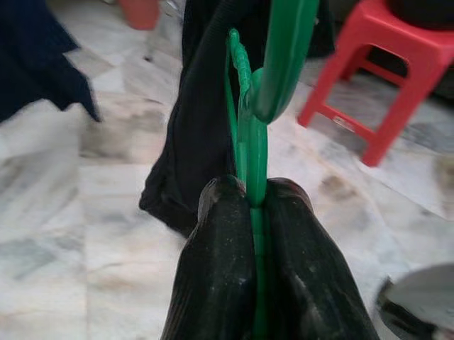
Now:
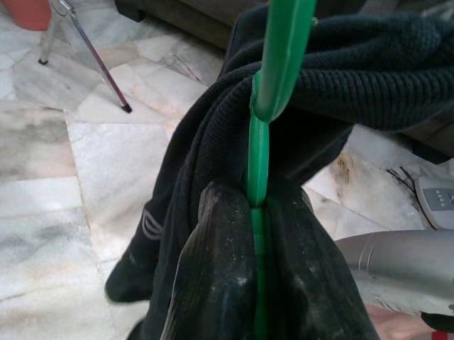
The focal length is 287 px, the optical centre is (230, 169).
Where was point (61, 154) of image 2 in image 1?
[157, 142]
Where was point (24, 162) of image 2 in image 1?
[128, 148]
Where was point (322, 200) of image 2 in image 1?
[422, 212]
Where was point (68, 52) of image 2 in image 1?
[168, 49]
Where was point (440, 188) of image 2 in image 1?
out of view
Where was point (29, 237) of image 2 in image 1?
[129, 215]
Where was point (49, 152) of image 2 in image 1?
[148, 140]
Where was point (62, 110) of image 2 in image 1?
[160, 103]
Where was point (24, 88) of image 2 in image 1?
[131, 82]
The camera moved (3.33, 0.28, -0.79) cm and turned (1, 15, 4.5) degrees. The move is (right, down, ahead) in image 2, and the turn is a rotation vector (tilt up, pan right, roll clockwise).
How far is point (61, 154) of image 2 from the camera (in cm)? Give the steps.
Match in image 1: (157, 142)
Lens distortion: small
Without the rotation = (157, 142) rotated by (-1, -15, -4.5) degrees = (67, 154)
Disparity in x = 67 - 61 = 6 px, too small to triangulate
Depth ≈ 93.8 cm
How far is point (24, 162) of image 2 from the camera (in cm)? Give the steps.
Match in image 1: (128, 148)
Lens distortion: small
Without the rotation = (128, 148) rotated by (-1, -15, -4.5) degrees = (31, 163)
Disparity in x = 31 - 24 = 7 px, too small to triangulate
Depth ≈ 89.8 cm
